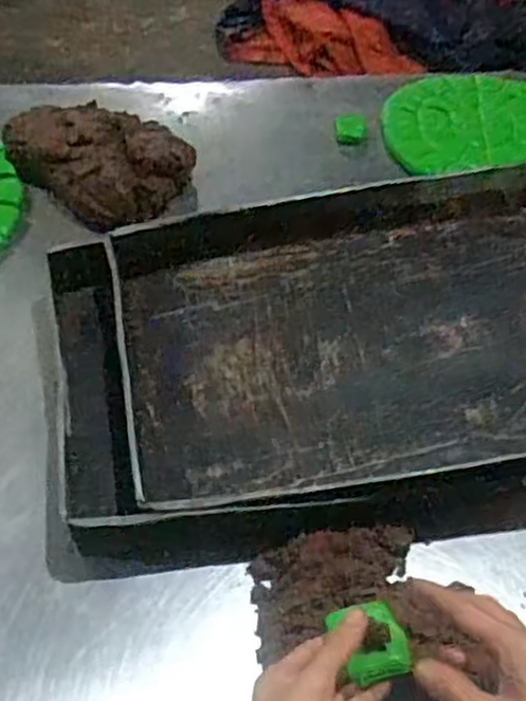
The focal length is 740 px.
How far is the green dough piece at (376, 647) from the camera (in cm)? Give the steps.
Endpoints: (361, 603), (385, 682)
True size ≈ 5.7 cm
Apparent size = √((385 - 361)² + (682 - 603)²) = 83 px
Depth = focal length · true size / apparent size = 740 · 5.7 / 83 = 50.8 cm
